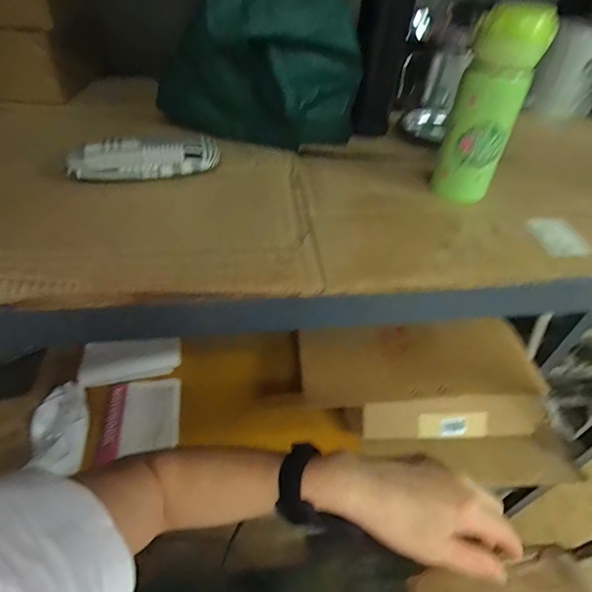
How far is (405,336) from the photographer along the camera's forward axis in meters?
0.846

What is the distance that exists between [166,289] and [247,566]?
99.3 cm

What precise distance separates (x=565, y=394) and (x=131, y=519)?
3.977 feet

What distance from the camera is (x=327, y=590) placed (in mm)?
1153

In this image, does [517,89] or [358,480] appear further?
[517,89]

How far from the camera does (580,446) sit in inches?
29.06

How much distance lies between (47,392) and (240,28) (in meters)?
0.735

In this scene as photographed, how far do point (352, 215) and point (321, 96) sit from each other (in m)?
0.164

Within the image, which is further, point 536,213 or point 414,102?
point 414,102

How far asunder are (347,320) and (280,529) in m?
0.888

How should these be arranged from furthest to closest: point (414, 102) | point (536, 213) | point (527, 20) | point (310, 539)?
point (310, 539) → point (414, 102) → point (536, 213) → point (527, 20)

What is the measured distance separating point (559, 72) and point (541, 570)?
98.1 centimetres

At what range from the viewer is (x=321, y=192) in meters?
0.422

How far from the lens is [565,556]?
803mm

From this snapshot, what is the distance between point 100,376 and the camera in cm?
79.3

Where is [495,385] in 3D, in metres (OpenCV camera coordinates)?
(0.438, 0.195, 0.816)

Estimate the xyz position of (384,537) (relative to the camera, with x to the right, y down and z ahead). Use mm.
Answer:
(67, 182, 281)

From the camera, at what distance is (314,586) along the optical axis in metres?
1.165

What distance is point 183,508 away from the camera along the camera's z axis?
0.342 m

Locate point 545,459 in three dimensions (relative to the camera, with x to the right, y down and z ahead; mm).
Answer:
(494, 325, 739)

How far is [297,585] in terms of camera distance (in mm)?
1176

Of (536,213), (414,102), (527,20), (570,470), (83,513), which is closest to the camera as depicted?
(83,513)

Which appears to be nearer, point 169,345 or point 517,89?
point 517,89
